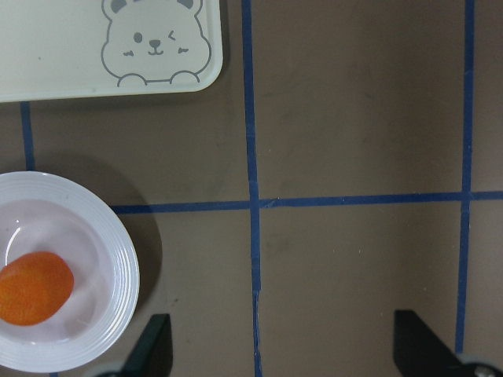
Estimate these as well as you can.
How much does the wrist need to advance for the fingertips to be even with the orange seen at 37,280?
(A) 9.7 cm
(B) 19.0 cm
B

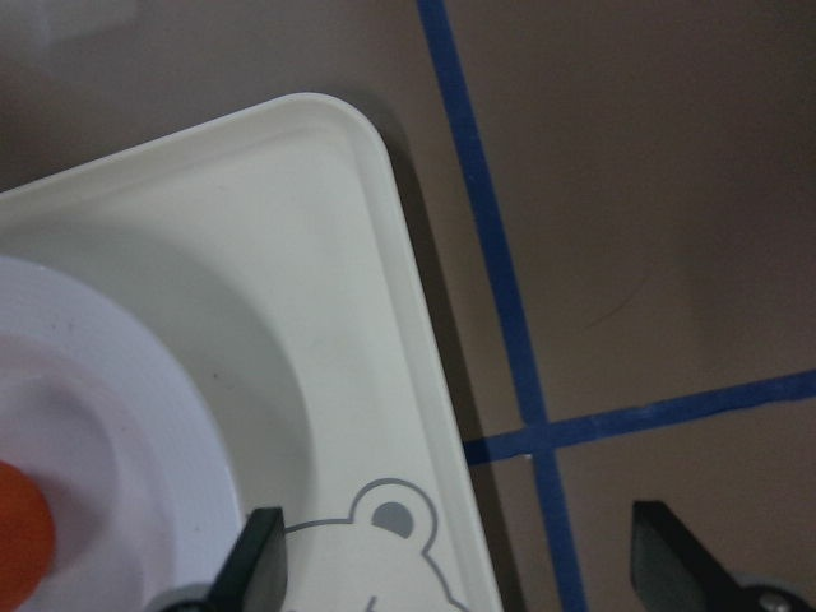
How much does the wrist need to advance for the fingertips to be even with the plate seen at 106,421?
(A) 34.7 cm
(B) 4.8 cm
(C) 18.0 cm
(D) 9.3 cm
D

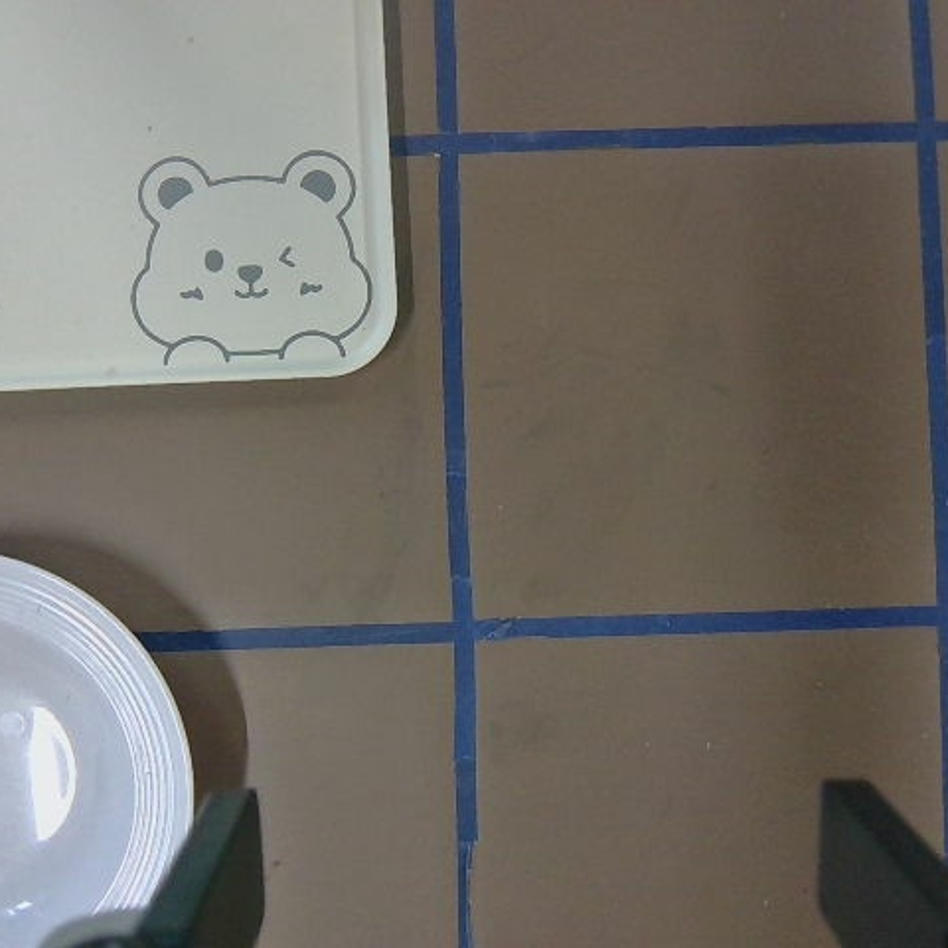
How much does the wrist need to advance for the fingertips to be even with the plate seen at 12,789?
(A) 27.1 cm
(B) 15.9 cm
A

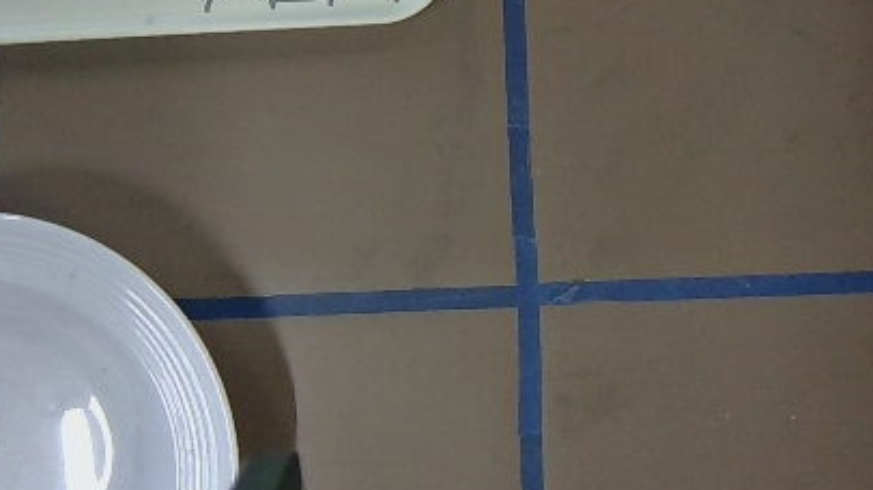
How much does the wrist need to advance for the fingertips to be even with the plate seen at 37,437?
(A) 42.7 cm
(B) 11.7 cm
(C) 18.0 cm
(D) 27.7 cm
D

